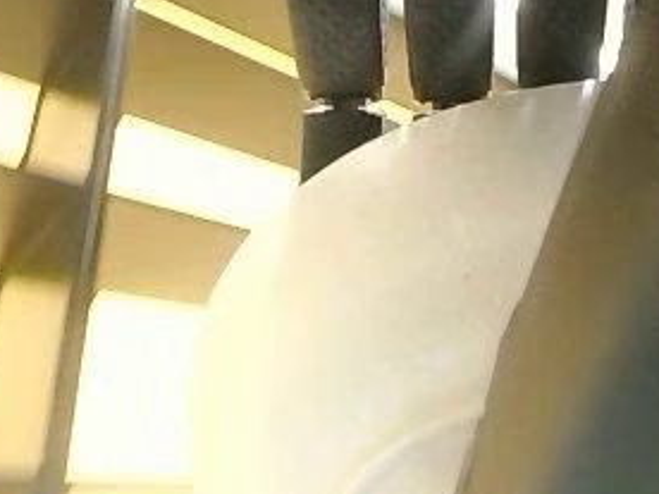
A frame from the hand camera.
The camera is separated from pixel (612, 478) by 2.6 inches.
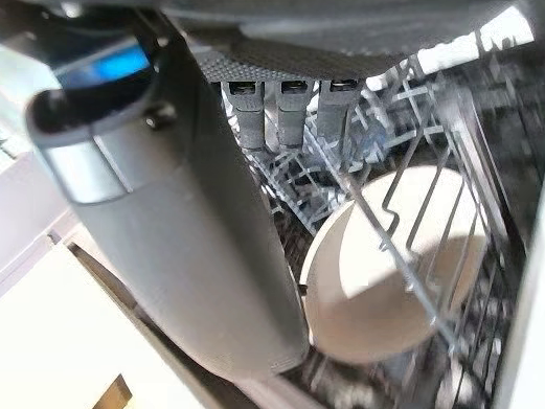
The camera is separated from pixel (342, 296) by 15.1 inches.
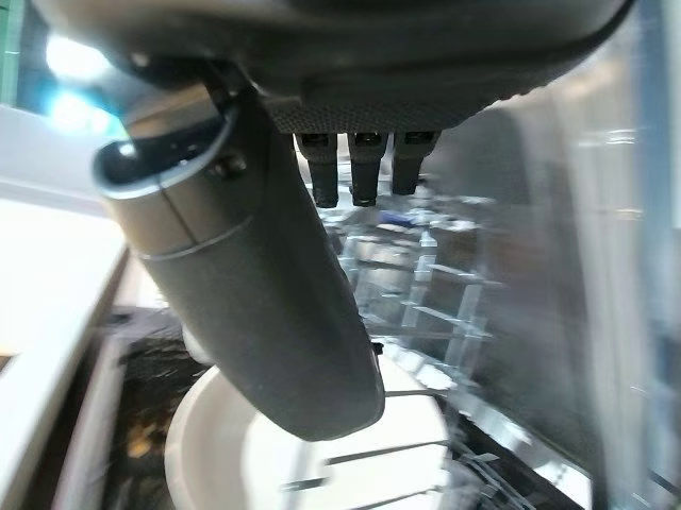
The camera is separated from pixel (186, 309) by 2.5 inches.
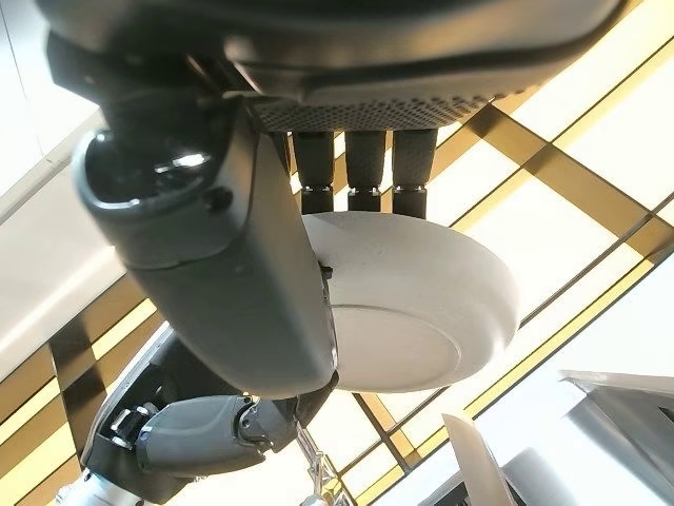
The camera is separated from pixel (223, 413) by 7.7 inches.
